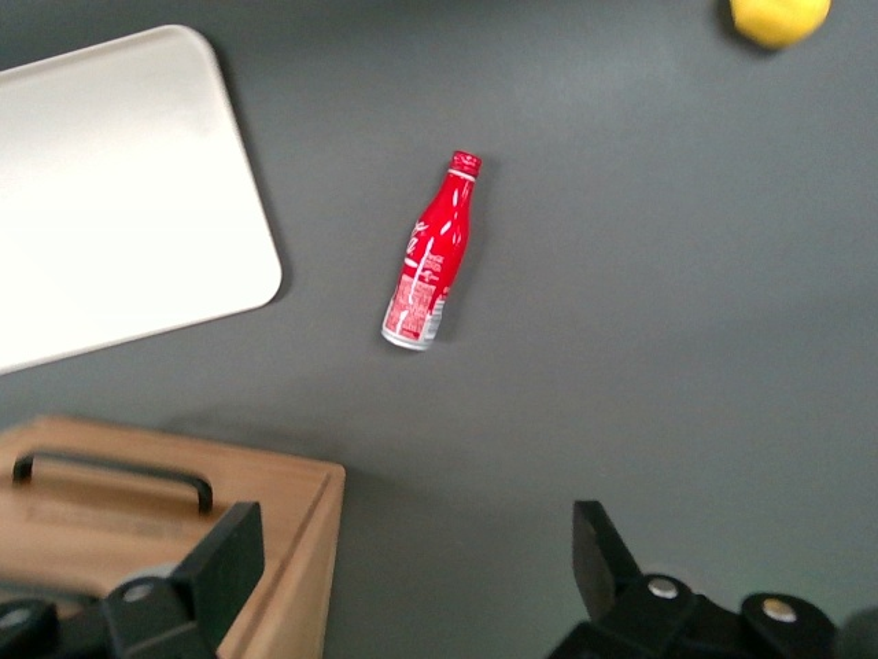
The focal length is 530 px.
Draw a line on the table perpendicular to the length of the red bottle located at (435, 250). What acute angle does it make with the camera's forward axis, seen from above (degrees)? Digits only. 71
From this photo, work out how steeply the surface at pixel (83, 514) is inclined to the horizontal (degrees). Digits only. 89
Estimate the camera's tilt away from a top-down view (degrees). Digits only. 12
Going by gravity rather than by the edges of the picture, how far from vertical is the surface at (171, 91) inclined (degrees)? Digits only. 90
